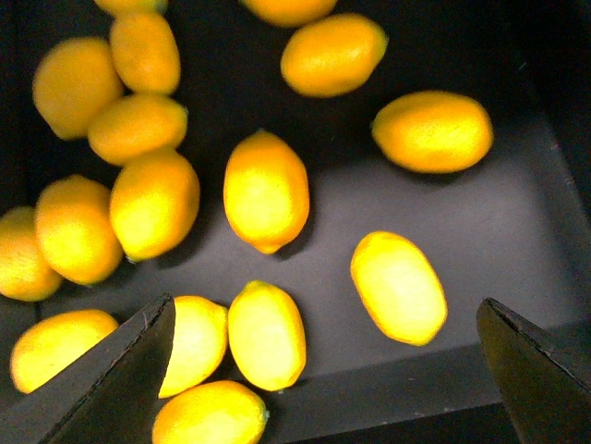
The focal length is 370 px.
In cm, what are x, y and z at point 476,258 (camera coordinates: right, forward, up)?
(13.2, 26.9, -2.4)

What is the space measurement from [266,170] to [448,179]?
0.142 metres

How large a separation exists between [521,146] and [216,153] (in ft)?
0.797

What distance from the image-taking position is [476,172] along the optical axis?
28.1 cm

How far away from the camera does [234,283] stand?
28.9 cm

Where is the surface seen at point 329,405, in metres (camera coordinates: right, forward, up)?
(0.024, 0.266, -0.130)

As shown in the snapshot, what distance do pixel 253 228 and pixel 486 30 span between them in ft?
0.826

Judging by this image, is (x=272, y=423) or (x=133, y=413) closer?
(x=133, y=413)

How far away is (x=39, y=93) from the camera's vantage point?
0.293 metres

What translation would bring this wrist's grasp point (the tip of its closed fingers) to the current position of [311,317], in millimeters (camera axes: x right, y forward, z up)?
(4, 177, -46)

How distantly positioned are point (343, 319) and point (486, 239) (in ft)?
0.399

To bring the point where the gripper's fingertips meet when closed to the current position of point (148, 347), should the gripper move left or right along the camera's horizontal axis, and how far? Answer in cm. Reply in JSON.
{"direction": "left", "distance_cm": 4.1}

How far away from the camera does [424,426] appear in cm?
25.2

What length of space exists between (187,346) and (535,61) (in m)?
0.330

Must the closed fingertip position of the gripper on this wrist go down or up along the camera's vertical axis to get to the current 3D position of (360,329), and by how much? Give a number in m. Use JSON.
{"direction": "down", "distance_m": 0.054}

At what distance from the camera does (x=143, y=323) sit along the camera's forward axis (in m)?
0.083

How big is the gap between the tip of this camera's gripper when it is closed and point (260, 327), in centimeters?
15.4

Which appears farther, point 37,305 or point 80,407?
point 37,305

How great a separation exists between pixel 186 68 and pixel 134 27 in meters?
0.053

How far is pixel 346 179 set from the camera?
0.294 m

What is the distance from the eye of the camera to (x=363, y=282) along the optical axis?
0.804 feet

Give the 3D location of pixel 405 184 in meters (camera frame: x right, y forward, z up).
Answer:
(0.086, 0.286, 0.033)

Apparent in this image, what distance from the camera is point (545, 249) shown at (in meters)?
0.264

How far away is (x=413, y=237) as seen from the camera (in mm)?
278
